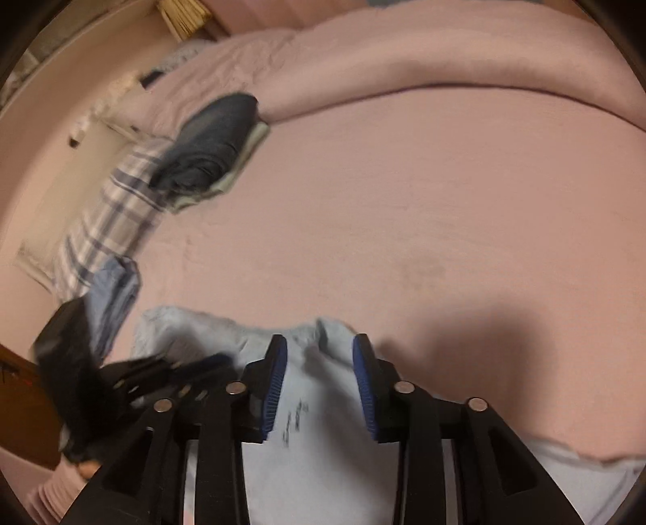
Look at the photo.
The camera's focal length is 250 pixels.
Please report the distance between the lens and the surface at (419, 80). 24.6 cm.
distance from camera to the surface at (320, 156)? 28.5 cm.
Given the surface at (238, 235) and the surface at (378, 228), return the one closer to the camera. The surface at (378, 228).
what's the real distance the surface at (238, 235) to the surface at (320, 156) 14.0 cm.
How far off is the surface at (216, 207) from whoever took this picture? 36.2 cm.
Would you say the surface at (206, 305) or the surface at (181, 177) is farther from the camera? The surface at (181, 177).
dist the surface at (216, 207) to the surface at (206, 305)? 18.7 cm.
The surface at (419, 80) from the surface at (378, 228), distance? 25.8 cm.
